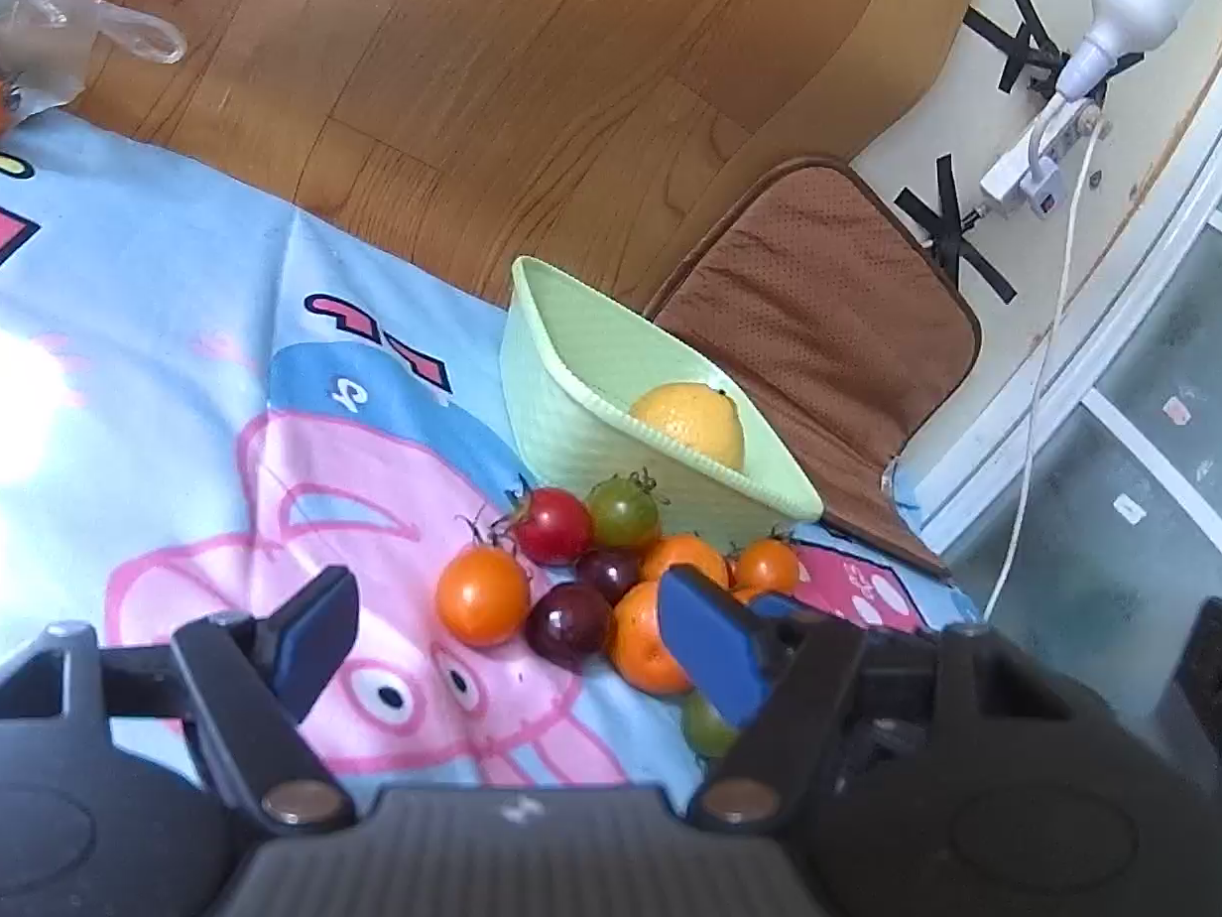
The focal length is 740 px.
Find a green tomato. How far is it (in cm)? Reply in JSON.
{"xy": [621, 503], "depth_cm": 27.5}
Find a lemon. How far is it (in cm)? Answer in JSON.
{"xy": [698, 418], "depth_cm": 34.5}
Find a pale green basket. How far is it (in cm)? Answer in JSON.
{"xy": [565, 422], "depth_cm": 30.2}
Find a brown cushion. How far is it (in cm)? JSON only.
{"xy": [808, 293], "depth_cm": 57.5}
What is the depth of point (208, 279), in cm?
29.4
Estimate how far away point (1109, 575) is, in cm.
57.5
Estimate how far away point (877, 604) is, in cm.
45.0
